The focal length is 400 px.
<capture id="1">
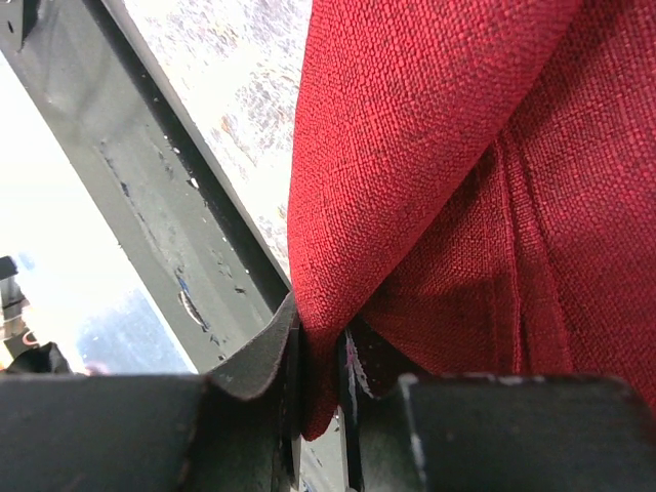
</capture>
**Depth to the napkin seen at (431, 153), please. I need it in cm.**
Judging by eye, the napkin seen at (431, 153) is 8.4 cm from the camera.

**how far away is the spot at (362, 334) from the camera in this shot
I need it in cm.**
The z-distance from the camera to the spot at (362, 334) is 10.3 cm.

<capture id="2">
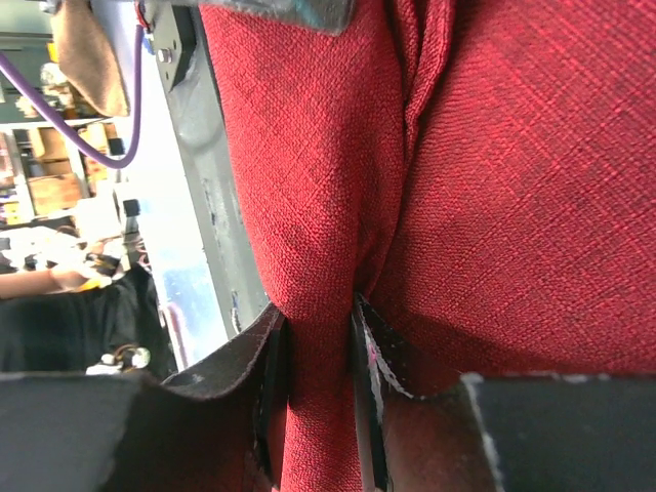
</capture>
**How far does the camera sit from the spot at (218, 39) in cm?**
The camera sees the spot at (218, 39) at a depth of 10.8 cm.

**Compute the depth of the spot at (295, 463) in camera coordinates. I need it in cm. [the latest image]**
The depth of the spot at (295, 463) is 13.0 cm.

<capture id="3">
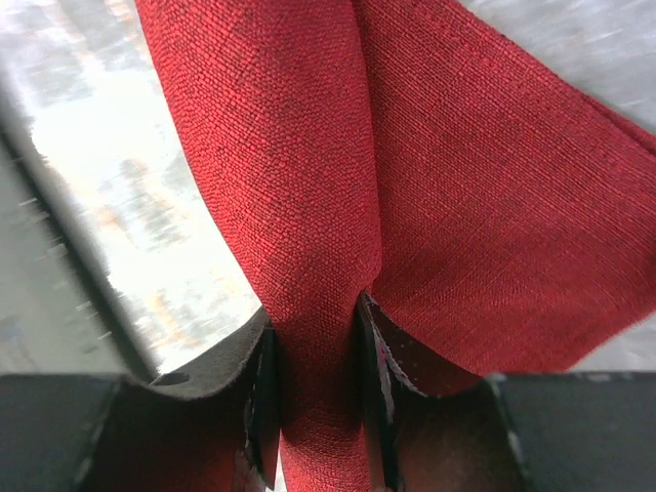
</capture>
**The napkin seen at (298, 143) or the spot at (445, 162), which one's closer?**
Between the spot at (445, 162) and the napkin seen at (298, 143), the one closer to the camera is the napkin seen at (298, 143).

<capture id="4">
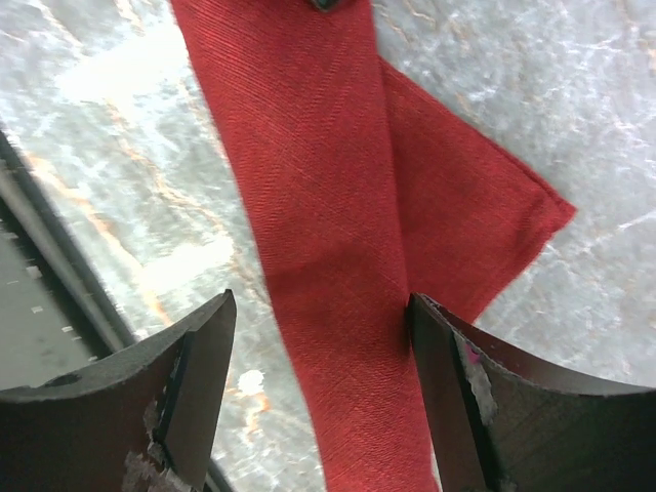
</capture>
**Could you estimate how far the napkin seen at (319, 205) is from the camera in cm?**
The napkin seen at (319, 205) appears at a camera distance of 15.3 cm.

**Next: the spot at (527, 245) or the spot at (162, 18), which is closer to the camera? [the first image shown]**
Of the spot at (527, 245) and the spot at (162, 18), the one in front from the camera's view is the spot at (527, 245).

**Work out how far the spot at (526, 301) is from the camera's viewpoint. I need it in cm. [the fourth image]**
The camera sees the spot at (526, 301) at a depth of 18.8 cm.

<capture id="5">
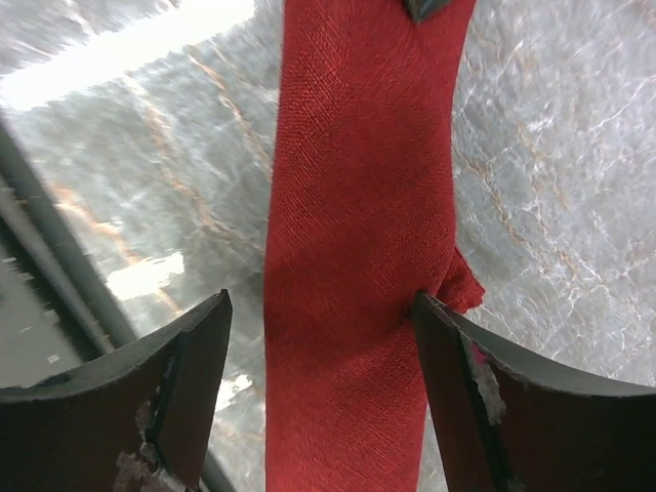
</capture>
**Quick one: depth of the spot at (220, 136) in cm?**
Seen from the camera, the spot at (220, 136) lies at a depth of 14.0 cm.

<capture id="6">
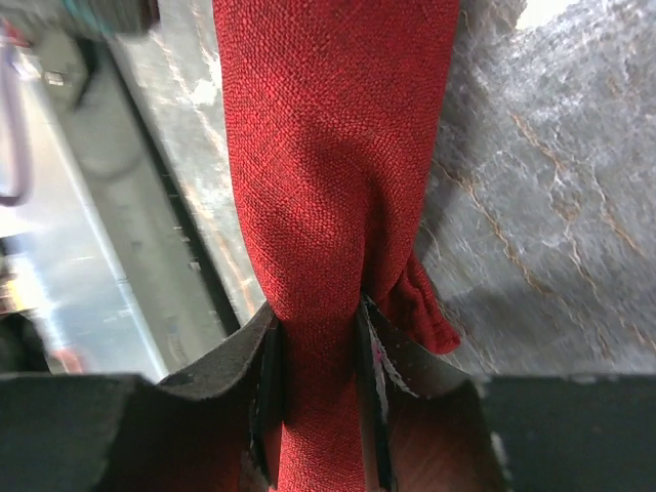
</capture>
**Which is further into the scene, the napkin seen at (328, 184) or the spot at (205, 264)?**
Of the two, the napkin seen at (328, 184) and the spot at (205, 264), the farther is the spot at (205, 264).

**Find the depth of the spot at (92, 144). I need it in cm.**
The camera is separated from the spot at (92, 144) by 27.9 cm.

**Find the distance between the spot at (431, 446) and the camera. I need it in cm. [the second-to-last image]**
Seen from the camera, the spot at (431, 446) lies at a depth of 20.1 cm.

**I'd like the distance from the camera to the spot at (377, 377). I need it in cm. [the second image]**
The distance from the camera to the spot at (377, 377) is 7.9 cm.

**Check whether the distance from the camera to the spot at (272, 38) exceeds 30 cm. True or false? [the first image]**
False.

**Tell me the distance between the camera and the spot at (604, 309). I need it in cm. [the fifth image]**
The camera sees the spot at (604, 309) at a depth of 19.0 cm.

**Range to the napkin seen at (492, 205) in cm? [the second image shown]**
The z-distance from the camera to the napkin seen at (492, 205) is 9.0 cm.

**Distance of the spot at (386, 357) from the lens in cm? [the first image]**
The distance from the camera to the spot at (386, 357) is 8.8 cm.

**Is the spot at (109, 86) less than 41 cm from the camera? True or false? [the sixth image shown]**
True.

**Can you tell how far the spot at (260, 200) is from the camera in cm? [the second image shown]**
The spot at (260, 200) lies at roughly 11.2 cm from the camera.

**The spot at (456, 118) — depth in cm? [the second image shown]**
Judging by eye, the spot at (456, 118) is 9.3 cm from the camera.

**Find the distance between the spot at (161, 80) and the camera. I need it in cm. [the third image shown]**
The spot at (161, 80) has a depth from the camera of 10.8 cm.

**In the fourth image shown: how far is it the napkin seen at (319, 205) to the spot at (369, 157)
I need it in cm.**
Going straight from the napkin seen at (319, 205) to the spot at (369, 157) covers 2.6 cm.

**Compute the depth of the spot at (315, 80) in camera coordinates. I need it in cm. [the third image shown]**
The spot at (315, 80) appears at a camera distance of 9.7 cm.

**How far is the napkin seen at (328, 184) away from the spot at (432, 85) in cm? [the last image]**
Between the napkin seen at (328, 184) and the spot at (432, 85), the distance is 3.6 cm.

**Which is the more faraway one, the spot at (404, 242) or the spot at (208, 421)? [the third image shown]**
Between the spot at (404, 242) and the spot at (208, 421), the more distant from the lens is the spot at (404, 242).

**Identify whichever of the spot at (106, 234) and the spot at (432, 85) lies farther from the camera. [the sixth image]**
Between the spot at (106, 234) and the spot at (432, 85), the greater distance from the camera belongs to the spot at (106, 234).

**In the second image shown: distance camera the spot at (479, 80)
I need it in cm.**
Looking through the camera, the spot at (479, 80) is about 8.6 cm away.

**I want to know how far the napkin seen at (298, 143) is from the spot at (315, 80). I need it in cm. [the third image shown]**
distance from the napkin seen at (298, 143) to the spot at (315, 80) is roughly 1.6 cm

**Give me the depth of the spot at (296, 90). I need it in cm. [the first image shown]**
The spot at (296, 90) lies at roughly 12.9 cm from the camera.

